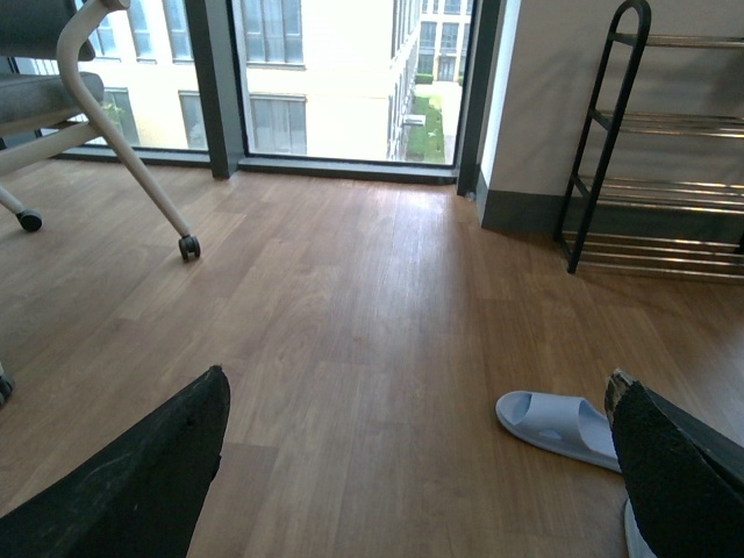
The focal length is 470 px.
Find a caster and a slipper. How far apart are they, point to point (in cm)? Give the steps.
Caster: at (190, 247), depth ≈ 109.4 cm
Slipper: at (564, 424), depth ≈ 63.8 cm
Difference across the image ≈ 75.0 cm
Depth difference = 109.4 - 63.8 = 45.6 cm
Total distance = √(difference across the image² + depth difference²) = √(75.0² + 45.6²) = 87.8 cm
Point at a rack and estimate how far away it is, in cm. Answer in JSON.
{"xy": [701, 258], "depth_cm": 113.3}
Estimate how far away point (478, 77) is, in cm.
130.9
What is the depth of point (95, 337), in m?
0.866
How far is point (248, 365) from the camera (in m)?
0.804
